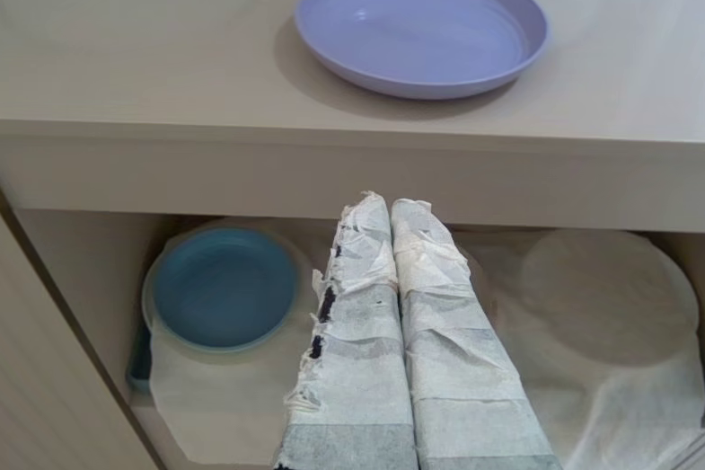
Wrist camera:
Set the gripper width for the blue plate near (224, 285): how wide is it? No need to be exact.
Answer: About 20 centimetres across.
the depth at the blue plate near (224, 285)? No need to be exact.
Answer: It's about 83 centimetres away.
